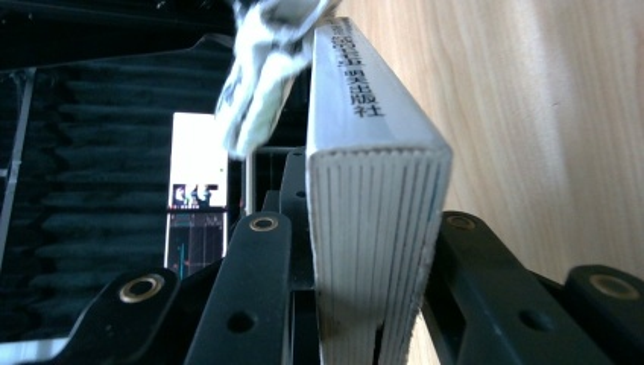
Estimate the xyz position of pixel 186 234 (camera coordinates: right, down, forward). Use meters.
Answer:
(-0.758, 0.290, 1.834)

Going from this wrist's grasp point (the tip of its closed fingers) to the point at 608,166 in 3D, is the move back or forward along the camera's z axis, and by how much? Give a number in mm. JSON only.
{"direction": "forward", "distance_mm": 30}

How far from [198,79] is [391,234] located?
2575 mm

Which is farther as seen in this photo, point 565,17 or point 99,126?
point 99,126

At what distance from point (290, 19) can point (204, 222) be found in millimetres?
1868

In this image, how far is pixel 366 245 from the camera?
0.06m

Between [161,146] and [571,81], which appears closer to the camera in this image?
[571,81]

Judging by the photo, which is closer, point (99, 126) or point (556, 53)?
point (556, 53)

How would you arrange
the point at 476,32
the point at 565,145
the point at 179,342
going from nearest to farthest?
the point at 179,342 → the point at 565,145 → the point at 476,32

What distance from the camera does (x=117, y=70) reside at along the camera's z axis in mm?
2259

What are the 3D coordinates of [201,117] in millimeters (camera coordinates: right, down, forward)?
(-787, -424, 2145)

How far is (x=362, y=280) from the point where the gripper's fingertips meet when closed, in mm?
48

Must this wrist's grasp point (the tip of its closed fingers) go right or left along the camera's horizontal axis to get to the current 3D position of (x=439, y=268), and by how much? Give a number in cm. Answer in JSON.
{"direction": "right", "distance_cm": 1.7}

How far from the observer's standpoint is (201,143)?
2.06 meters

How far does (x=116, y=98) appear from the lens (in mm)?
2184

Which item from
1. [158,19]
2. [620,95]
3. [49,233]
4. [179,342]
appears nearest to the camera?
[179,342]

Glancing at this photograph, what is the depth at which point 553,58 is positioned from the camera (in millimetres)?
166

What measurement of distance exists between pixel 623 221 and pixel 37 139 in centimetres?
270.4

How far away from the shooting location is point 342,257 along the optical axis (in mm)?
64

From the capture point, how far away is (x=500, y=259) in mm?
66

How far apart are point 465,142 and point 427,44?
0.10 metres

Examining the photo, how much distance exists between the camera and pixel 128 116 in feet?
7.06

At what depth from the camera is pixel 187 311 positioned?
67 mm

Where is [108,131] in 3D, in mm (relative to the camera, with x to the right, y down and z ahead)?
(-1369, -329, 2099)

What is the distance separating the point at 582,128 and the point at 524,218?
0.06 meters

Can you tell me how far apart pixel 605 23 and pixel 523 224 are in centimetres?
10.2

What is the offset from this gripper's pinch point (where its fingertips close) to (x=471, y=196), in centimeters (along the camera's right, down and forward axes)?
(9.2, 0.8, 11.3)
